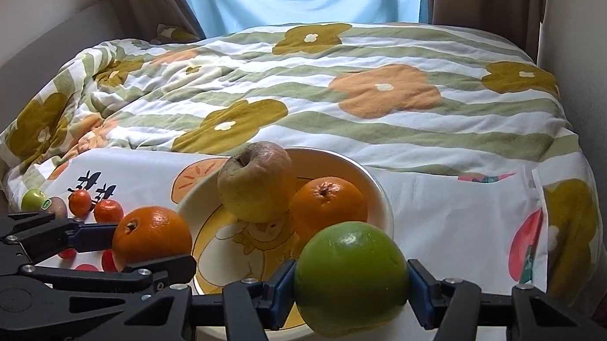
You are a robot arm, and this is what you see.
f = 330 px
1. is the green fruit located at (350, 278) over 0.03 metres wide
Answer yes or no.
yes
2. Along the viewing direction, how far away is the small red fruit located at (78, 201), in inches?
The camera is 12.6 inches from the small red fruit located at (78, 201).
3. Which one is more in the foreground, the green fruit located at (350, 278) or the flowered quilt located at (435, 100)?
It's the green fruit.
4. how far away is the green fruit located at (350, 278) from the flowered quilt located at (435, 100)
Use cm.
About 72.7 centimetres, straight-line.
